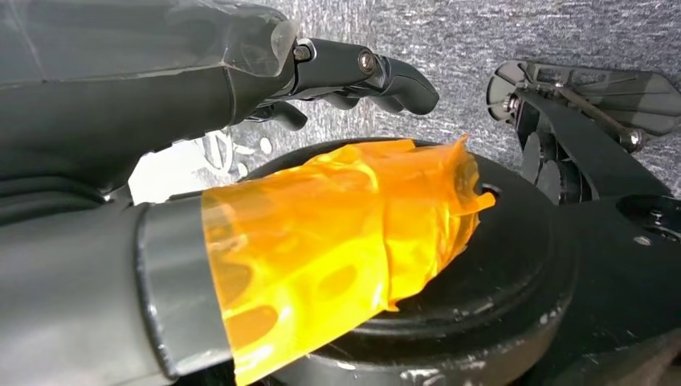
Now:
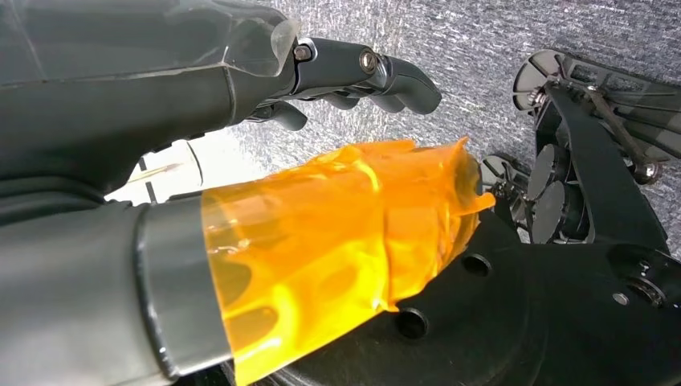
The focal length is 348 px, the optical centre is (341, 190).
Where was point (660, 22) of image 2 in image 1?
[604, 19]
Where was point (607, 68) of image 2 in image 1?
[568, 66]
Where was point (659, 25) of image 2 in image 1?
[604, 21]
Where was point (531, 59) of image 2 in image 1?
[496, 72]
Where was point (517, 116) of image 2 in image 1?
[496, 127]
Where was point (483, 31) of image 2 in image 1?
[447, 57]
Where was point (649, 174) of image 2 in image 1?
[634, 141]
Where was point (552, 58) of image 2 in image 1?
[515, 67]
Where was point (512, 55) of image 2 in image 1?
[479, 72]
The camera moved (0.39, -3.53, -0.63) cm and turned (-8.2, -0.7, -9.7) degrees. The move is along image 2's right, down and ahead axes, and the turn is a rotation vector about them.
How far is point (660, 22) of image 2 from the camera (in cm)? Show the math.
Match in image 1: (604, 19)
Lens distortion: small
With the camera's turn undone = (604, 19) rotated by (8.2, 0.7, 9.7) degrees = (663, 4)
Parallax in y = 4 − 22 = -18 px
Pixels from centre = 4 − 190 = -186 px
Depth = (focal length × move down − pixels from centre × move ahead) / parallax = (348 × (-3.53) − (-186) × (-0.63)) / (-18) = (-1228.44 − 117.18) / (-18) = -1345.62 / (-18) = 74.8 cm
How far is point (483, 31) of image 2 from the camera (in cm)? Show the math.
Match in image 1: (447, 57)
Lens distortion: small
With the camera's turn undone = (447, 57) rotated by (8.2, 0.7, 9.7) degrees = (485, 18)
Parallax in y = 18 − 31 = -13 px
Pixels from centre = 18 − 190 = -172 px
Depth = (focal length × move down − pixels from centre × move ahead) / parallax = (348 × (-3.53) − (-172) × (-0.63)) / (-13) = (-1228.44 − 108.36) / (-13) = -1336.8 / (-13) = 102.8 cm
